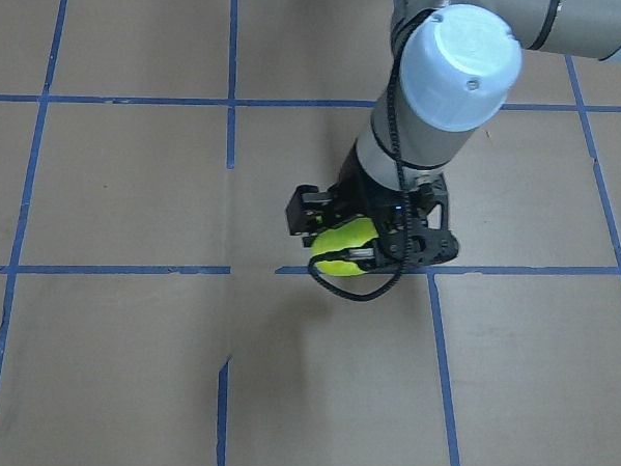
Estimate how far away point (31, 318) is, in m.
0.815
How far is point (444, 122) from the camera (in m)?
0.500
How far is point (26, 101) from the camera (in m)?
0.954
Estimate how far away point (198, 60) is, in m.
1.000
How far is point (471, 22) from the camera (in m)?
0.490
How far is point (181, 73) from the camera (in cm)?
99.3
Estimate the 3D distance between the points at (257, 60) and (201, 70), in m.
0.079
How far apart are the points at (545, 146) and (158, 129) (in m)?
0.512
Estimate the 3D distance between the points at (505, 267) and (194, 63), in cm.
48.7
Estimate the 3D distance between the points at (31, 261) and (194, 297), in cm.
19.7
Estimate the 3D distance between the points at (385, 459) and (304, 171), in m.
0.352
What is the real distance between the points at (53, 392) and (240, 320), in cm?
21.4
